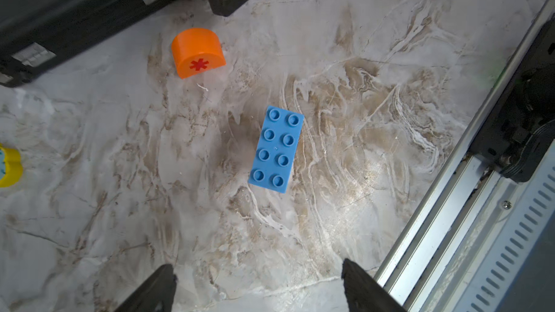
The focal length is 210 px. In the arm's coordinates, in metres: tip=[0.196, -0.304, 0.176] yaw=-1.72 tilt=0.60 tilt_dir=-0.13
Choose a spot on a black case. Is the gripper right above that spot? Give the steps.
Black case: pixel (48, 8)
Where the gripper would land: (260, 216)
Gap right in the image ≈ -0.228 m
Gap up in the image ≈ 0.218 m
Image right, in the arm's axes = (cos(yaw), sin(yaw)) = (cos(-1.72), sin(-1.72)) = (-0.149, -0.989)
Image up, in the arm's axes = (-sin(yaw), cos(yaw)) = (0.989, -0.149)
Move = gap right × image right + gap up × image up = -0.228 × (-0.149, -0.989) + 0.218 × (0.989, -0.149) = (0.250, 0.193) m
Goal = tip + move = (0.196, -0.304) + (0.250, 0.193) = (0.446, -0.111) m
Length of the move = √(0.250² + 0.193²) = 0.316 m
Lined up (within 0.02 m)? 0.316 ≥ 0.02, so no
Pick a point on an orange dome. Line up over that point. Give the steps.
Orange dome: pixel (198, 52)
Where the gripper would land: (260, 216)
Gap right in the image ≈ -0.072 m
Gap up in the image ≈ 0.182 m
Image right, in the arm's axes = (cos(yaw), sin(yaw)) = (cos(-1.72), sin(-1.72)) = (-0.149, -0.989)
Image up, in the arm's axes = (-sin(yaw), cos(yaw)) = (0.989, -0.149)
Move = gap right × image right + gap up × image up = -0.072 × (-0.149, -0.989) + 0.182 × (0.989, -0.149) = (0.191, 0.044) m
Goal = tip + move = (0.196, -0.304) + (0.191, 0.044) = (0.387, -0.260) m
Length of the move = √(0.191² + 0.044²) = 0.196 m
Already lined up (within 0.02 m)? 0.196 ≥ 0.02, so no
